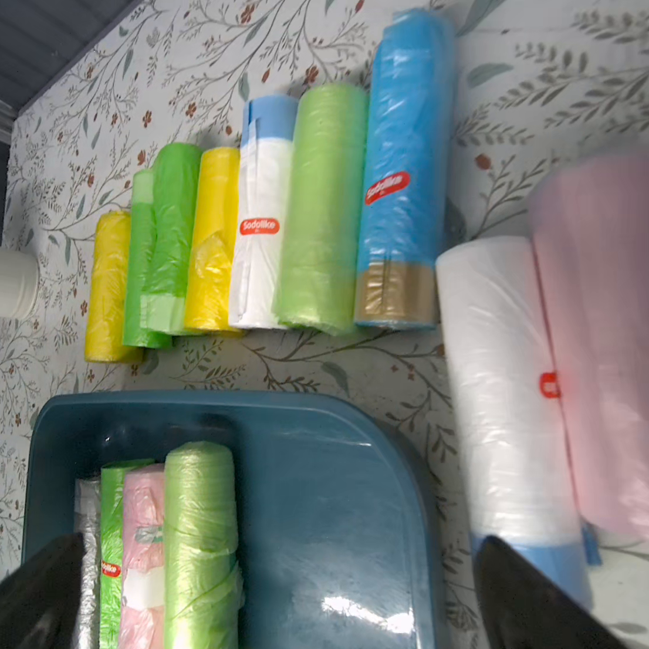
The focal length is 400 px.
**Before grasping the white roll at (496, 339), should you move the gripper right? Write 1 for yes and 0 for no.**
1

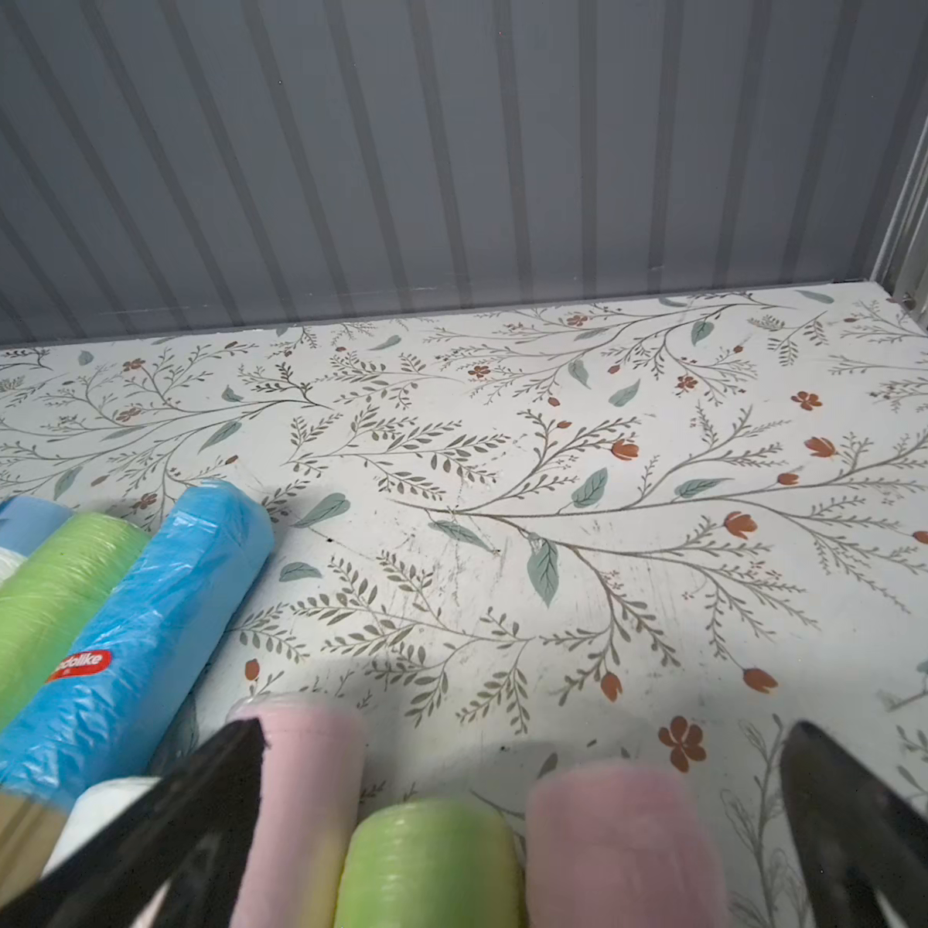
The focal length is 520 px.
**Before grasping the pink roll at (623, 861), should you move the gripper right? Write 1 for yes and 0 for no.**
1

